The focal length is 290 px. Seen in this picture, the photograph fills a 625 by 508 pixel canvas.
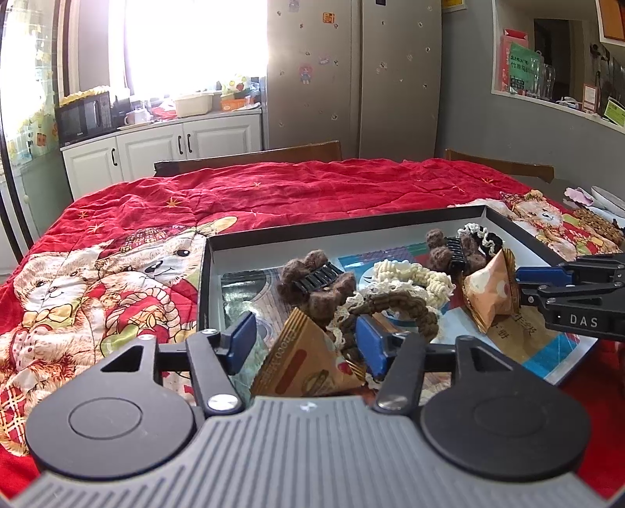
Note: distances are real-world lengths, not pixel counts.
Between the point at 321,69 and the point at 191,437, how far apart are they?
1399 millimetres

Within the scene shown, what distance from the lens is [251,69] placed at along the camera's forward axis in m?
1.71

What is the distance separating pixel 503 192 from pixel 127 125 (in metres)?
1.94

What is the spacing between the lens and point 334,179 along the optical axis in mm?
478

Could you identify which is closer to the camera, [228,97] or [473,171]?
[473,171]

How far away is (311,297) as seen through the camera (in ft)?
0.60

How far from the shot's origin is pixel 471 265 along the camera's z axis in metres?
0.22

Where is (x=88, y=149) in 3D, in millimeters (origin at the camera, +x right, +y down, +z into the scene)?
(-1381, -619, 1354)

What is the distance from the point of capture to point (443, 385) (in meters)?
0.15

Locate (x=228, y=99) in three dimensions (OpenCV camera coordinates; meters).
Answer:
(-0.503, -0.919, 1.585)

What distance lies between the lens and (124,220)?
0.34m

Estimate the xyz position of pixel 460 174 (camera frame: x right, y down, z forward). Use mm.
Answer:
(317, -156, 540)

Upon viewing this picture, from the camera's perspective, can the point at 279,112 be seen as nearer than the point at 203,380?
No

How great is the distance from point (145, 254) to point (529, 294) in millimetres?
364

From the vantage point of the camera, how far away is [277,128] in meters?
1.26

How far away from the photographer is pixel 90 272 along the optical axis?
250 millimetres

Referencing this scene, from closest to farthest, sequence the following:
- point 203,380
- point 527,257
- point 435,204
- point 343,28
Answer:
point 203,380 → point 527,257 → point 435,204 → point 343,28

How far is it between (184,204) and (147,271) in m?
0.15

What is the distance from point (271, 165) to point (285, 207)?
14.9cm

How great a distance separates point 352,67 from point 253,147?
28.91 inches

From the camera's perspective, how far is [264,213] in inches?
14.52

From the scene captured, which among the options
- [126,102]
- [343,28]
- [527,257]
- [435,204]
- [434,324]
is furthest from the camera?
[126,102]

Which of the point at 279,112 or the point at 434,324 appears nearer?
the point at 434,324
